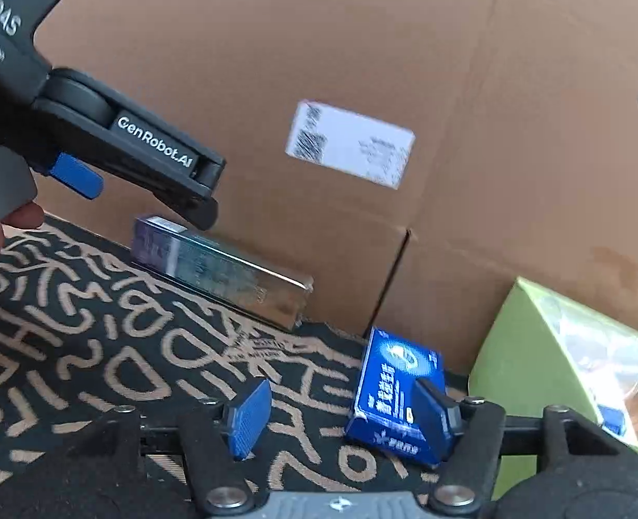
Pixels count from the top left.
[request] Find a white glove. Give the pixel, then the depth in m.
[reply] This image doesn't seem to have a white glove in it.
